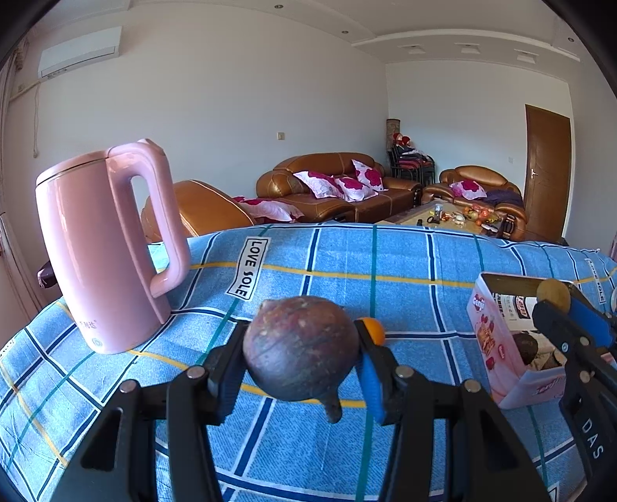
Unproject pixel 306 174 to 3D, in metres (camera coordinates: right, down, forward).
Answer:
(-0.018, -0.758, 2.280)

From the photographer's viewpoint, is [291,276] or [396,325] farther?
[291,276]

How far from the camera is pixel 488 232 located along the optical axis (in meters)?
1.367

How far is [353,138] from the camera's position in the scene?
130.53 inches

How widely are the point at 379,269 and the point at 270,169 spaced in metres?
2.469

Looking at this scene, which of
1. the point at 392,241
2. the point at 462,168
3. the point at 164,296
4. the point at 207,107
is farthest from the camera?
the point at 462,168

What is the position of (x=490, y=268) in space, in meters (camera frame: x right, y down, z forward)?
(0.250, 0.019, 0.257)

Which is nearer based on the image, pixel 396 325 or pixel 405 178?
pixel 396 325

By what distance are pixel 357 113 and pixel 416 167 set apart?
123.1 centimetres

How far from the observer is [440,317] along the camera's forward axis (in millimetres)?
232

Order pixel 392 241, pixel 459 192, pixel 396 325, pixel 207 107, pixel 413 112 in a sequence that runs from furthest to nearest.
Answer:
pixel 413 112 → pixel 459 192 → pixel 207 107 → pixel 392 241 → pixel 396 325

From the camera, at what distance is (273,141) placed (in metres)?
2.446

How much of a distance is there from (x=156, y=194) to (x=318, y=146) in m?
3.015

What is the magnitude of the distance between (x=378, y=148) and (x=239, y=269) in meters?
4.160

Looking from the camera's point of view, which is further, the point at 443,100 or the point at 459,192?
the point at 443,100

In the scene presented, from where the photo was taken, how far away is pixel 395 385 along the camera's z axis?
7.1cm

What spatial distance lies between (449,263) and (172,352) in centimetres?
34.2

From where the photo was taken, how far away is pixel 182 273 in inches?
9.00

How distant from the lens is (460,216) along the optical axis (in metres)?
1.629

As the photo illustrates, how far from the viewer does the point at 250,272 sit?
0.989 ft

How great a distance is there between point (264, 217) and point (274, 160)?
1431 millimetres

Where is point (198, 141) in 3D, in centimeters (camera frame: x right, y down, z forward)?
(-100.3, -102.4, 187.7)

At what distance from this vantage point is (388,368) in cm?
7.7
